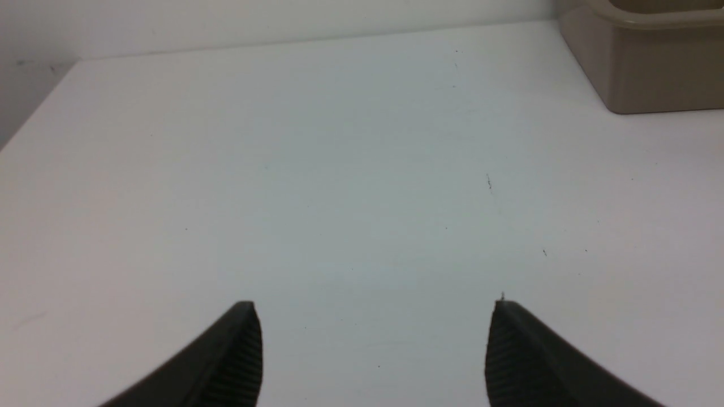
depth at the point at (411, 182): 363 mm
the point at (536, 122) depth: 407 mm
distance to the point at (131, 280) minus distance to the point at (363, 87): -156 mm
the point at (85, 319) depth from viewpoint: 291 mm
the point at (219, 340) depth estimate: 94 mm
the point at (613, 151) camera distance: 373 mm
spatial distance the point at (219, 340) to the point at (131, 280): 246 mm
